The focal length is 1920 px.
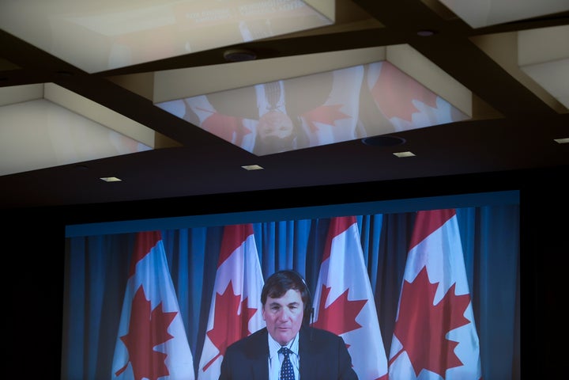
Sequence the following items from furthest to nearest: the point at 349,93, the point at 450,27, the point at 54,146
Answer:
the point at 54,146
the point at 349,93
the point at 450,27

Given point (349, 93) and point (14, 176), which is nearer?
point (349, 93)

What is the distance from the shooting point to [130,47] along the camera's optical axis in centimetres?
1357

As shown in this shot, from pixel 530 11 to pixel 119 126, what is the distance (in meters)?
7.63

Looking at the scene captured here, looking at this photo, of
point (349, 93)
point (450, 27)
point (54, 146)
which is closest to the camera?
point (450, 27)

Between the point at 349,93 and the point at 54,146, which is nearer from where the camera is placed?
the point at 349,93

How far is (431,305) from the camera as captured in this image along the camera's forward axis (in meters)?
20.8

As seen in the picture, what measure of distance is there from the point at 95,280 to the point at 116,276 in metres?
0.39

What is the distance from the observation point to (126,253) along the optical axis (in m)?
24.5

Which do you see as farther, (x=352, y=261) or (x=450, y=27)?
(x=352, y=261)

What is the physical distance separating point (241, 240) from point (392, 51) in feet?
26.8

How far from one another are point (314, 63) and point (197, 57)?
8.66 ft

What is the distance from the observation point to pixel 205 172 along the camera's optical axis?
2123 cm

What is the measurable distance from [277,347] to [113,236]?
3541mm

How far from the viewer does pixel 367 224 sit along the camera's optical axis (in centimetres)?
2189

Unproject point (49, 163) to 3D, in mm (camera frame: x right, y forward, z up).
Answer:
(-2445, 20000, 275)

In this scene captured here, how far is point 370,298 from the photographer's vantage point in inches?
847

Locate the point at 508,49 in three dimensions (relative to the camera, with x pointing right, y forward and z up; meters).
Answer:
(1.63, 14.02, 1.02)

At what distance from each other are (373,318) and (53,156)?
4.13 metres

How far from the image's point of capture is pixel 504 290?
20094 millimetres

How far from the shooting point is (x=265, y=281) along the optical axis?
22750mm

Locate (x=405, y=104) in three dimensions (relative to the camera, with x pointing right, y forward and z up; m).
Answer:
(1.03, 16.41, 0.73)

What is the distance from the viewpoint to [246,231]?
23.2 m
